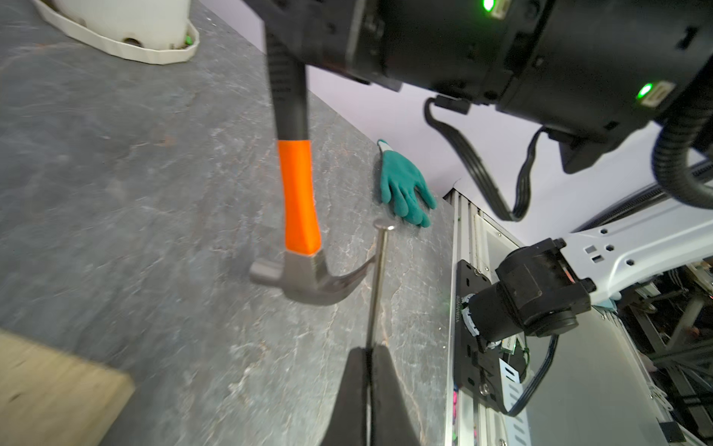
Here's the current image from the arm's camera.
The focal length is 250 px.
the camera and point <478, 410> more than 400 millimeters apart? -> No
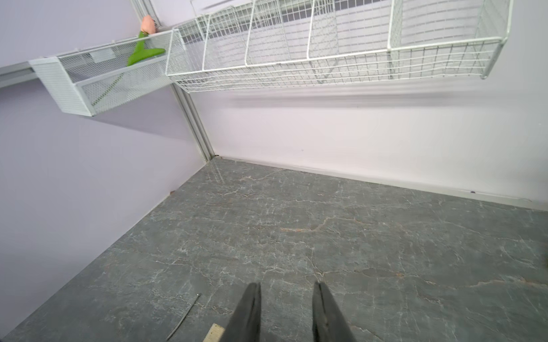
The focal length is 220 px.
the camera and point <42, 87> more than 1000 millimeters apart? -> No
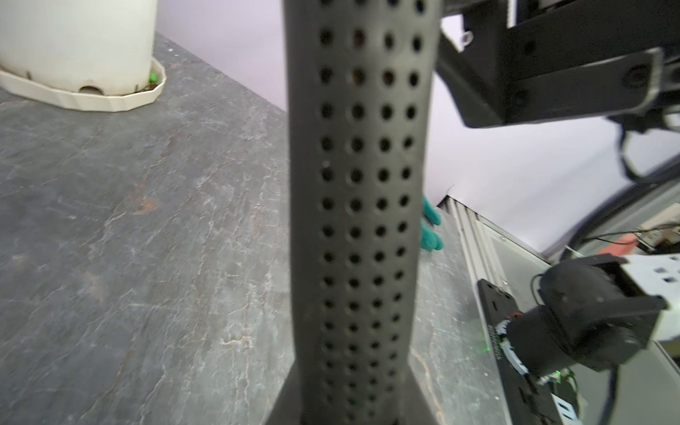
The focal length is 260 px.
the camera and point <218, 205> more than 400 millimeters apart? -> No
